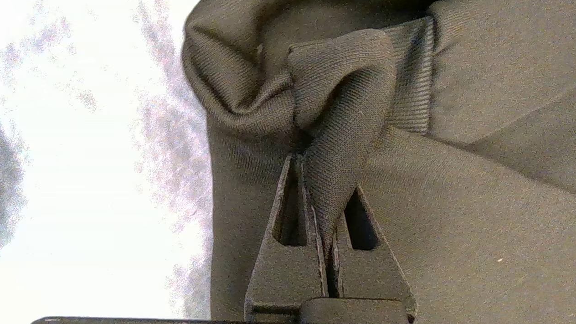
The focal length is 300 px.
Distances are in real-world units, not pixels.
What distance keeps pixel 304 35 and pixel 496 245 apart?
0.151m

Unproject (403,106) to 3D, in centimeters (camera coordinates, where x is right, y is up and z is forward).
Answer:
(5.2, 2.5, 13.5)

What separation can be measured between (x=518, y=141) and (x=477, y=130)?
30 millimetres

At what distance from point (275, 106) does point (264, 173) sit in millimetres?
28

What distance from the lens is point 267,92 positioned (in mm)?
118

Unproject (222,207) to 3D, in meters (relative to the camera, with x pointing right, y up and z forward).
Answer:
(-0.029, -0.020, 0.130)

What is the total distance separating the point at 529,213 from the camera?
6.37 inches

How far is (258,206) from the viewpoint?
4.99 inches

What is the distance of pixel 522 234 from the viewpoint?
162 mm

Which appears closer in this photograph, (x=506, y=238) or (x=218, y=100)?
(x=218, y=100)

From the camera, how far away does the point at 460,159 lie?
0.480 ft

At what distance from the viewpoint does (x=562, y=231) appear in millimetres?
162

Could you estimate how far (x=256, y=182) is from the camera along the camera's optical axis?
126 mm

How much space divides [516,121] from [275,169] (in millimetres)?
136

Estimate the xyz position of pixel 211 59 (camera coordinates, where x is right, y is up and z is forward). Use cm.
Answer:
(-3.0, 4.0, 11.6)

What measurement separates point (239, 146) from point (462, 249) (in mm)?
131

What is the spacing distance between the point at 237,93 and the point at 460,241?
13.9 centimetres

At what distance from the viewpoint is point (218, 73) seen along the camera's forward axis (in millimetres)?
115

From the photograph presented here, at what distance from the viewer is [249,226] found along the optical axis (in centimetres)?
12.7

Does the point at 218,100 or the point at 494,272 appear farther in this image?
the point at 494,272
